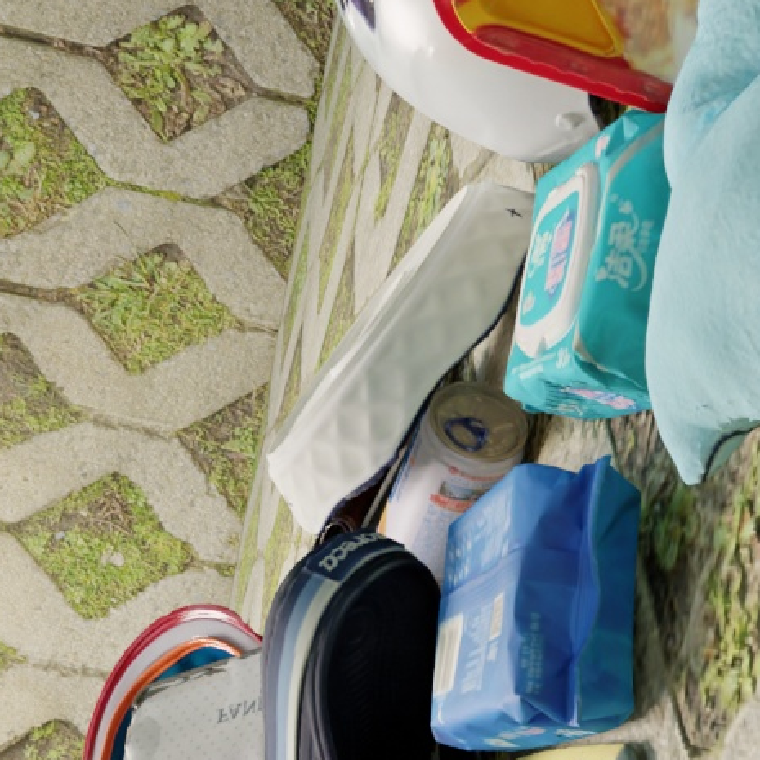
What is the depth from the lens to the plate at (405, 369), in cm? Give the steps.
Edges: (528, 190), (286, 499)
Actual span parallel to the image plane: about 19.7 cm
Span in the image = sqrt((528 - 286)^2 + (499 - 190)^2) = 392 px
Focal length: about 1500 px
Distance = focal length * actual span / span in the image = 1500 * 19.7 / 392 = 75.4 cm
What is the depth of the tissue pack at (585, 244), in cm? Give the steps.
Edges: (630, 109), (603, 419)
Actual span parallel to the image plane: about 11.3 cm
Span in the image = sqrt((630 - 603)^2 + (419 - 109)^2) = 311 px
Distance = focal length * actual span / span in the image = 1500 * 11.3 / 311 = 54.5 cm
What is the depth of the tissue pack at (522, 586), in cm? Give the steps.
Edges: (535, 463), (535, 749)
Actual span parallel to the image plane: about 10.5 cm
Span in the image = 749 - 463 = 286 px
Distance = focal length * actual span / span in the image = 1500 * 10.5 / 286 = 55.1 cm
